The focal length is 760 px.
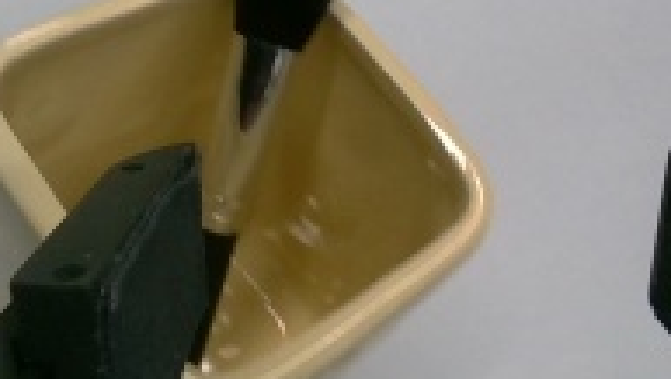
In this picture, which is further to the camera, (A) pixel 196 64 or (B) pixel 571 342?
(B) pixel 571 342

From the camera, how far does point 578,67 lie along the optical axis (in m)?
0.364

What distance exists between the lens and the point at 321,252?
0.209 meters

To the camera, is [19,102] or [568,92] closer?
[19,102]

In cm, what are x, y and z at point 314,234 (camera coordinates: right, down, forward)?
(-0.6, 1.2, 20.8)

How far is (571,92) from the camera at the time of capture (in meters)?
0.354

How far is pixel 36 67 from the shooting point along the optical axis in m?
0.142

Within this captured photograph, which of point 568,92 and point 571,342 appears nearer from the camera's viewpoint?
point 571,342

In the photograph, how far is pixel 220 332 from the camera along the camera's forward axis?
0.773 feet

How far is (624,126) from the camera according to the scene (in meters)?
0.352

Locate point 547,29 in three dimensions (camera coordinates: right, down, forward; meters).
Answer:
(0.106, -0.080, 0.372)

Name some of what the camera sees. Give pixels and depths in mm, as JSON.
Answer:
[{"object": "brush", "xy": [269, 19], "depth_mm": 160}, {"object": "cup", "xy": [328, 349], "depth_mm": 130}]

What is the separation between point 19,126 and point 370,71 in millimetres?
72

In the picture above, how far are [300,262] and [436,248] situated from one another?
0.268ft

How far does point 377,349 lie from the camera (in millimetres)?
257

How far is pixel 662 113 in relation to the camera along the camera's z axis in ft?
1.200

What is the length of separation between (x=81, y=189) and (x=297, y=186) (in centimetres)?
5.6

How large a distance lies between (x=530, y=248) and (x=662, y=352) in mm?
66
